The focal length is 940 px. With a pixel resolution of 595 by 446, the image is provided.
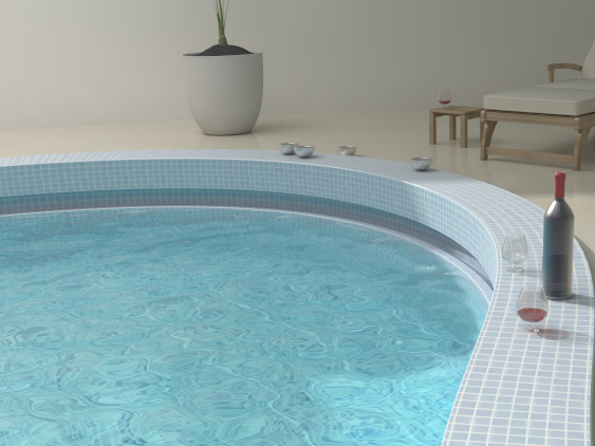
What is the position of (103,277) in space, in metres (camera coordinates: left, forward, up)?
(0.99, 4.89, -0.28)

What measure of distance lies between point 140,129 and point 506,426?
6472mm

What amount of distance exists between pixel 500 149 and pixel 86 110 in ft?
13.6

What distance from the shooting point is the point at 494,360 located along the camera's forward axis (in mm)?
2661

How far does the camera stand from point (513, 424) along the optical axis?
2265mm

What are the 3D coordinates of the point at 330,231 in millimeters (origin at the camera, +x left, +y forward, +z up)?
(-196, 5558, -54)

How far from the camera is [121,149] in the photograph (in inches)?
286

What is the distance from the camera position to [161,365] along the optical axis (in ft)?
12.1

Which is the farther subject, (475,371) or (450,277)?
(450,277)

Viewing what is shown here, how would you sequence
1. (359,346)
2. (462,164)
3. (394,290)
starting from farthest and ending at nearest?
(462,164)
(394,290)
(359,346)

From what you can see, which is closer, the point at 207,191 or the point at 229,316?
the point at 229,316

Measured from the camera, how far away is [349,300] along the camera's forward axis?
4311 millimetres

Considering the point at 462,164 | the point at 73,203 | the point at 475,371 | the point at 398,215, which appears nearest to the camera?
the point at 475,371

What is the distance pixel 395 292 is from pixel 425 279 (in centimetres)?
24

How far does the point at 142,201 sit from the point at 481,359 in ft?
13.8

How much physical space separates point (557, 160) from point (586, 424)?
12.4ft

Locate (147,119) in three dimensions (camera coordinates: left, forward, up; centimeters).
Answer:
(136, 873, 93)

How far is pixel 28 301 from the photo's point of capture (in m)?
4.56

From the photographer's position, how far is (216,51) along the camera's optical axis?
7622 mm

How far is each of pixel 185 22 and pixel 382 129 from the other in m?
2.15

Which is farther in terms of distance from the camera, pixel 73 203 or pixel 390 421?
pixel 73 203

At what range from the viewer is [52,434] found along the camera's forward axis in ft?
10.3

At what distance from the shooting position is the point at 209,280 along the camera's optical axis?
186 inches
